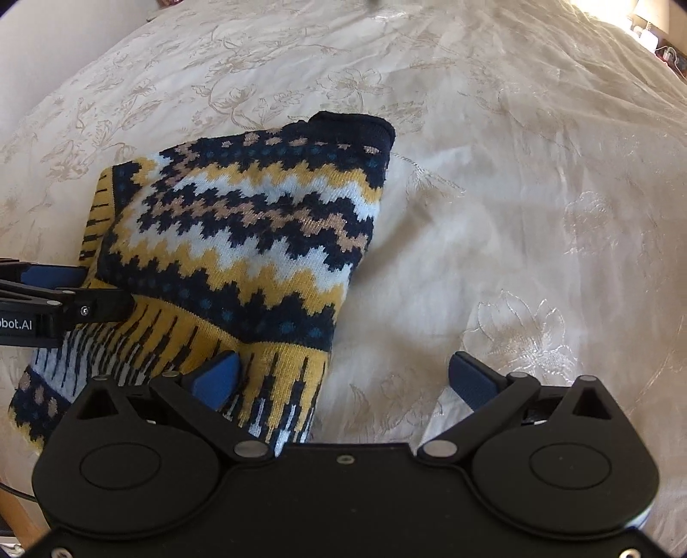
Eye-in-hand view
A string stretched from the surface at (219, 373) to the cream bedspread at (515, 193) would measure 201 mm.
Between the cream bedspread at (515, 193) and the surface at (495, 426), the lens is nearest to the surface at (495, 426).
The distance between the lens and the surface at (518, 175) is 193 mm.
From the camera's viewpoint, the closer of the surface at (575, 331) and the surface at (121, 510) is the surface at (121, 510).
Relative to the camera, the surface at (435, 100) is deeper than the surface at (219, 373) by 126 mm.
